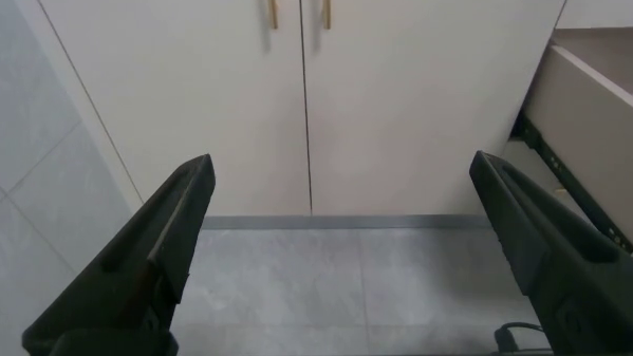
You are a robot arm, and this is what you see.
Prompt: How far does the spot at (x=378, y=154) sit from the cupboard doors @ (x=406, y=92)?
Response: The distance is about 154 millimeters.

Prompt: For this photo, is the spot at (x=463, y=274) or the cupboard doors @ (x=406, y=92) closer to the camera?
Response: Pretty sure it's the cupboard doors @ (x=406, y=92).

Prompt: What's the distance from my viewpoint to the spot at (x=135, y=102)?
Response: 656 millimeters, roughly.

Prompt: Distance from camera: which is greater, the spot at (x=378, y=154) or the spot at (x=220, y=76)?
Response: The spot at (x=378, y=154) sits farther back.

